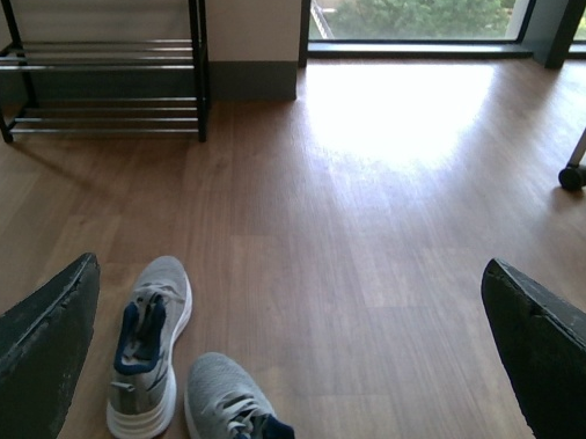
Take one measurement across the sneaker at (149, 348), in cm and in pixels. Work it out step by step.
True size ≈ 6.7 cm
Edge pixels: (118, 343), (171, 352)
Apparent size = √((171 − 118)² + (352 − 343)²) = 54 px
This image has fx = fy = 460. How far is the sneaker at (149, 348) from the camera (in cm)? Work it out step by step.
Depth = focal length × true size ÷ apparent size = 460 × 6.7 ÷ 54 = 57.1 cm
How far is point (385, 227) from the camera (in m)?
0.872
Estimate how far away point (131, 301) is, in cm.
60.4
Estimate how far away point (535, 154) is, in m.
1.094
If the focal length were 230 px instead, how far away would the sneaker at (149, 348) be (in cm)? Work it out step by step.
Depth = focal length × true size ÷ apparent size = 230 × 6.7 ÷ 54 = 28.5 cm
